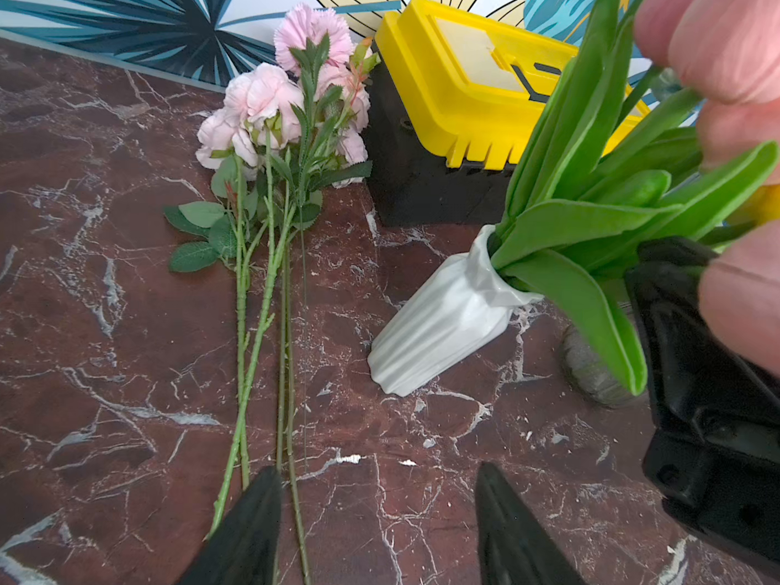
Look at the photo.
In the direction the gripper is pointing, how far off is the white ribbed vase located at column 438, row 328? about 15 cm
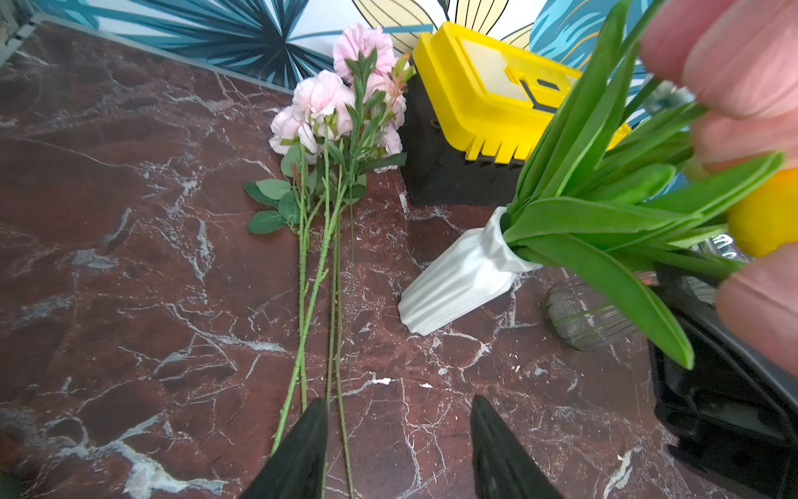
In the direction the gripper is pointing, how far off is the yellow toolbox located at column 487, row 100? about 28 cm
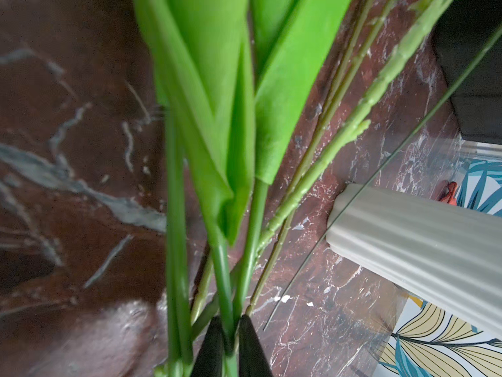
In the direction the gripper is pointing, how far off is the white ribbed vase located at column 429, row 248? about 4 cm
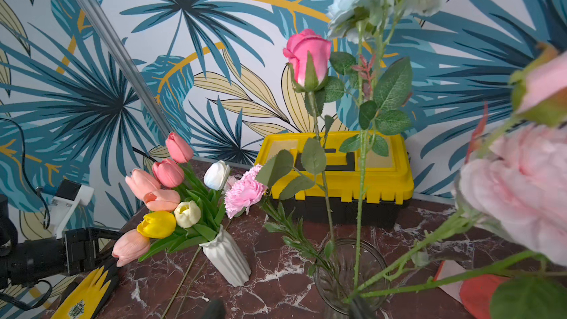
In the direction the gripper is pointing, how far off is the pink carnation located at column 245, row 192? about 15 cm
